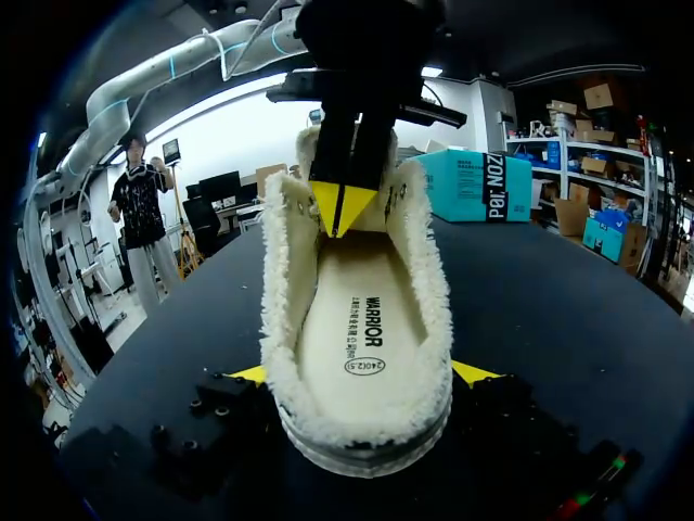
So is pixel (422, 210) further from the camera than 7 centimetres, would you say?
Yes
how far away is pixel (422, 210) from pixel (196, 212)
282.1 centimetres
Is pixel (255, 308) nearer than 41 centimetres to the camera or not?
Yes
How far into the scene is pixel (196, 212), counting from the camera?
204.3 centimetres
